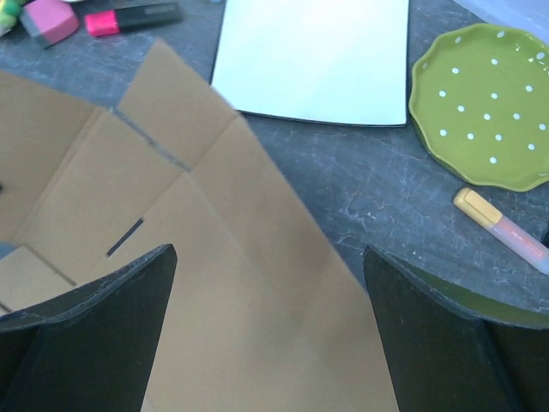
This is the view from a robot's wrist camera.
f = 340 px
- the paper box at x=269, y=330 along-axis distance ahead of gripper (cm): 0.6
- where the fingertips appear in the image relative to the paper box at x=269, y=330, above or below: above
